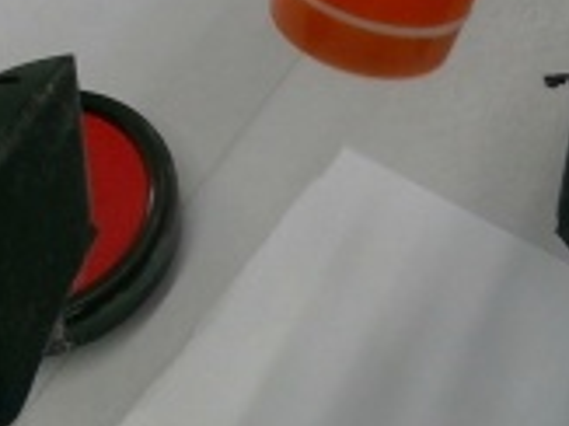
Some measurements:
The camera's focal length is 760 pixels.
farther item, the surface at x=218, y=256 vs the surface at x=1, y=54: surface at x=1, y=54
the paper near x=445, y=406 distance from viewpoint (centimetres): 16
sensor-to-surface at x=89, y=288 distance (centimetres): 17
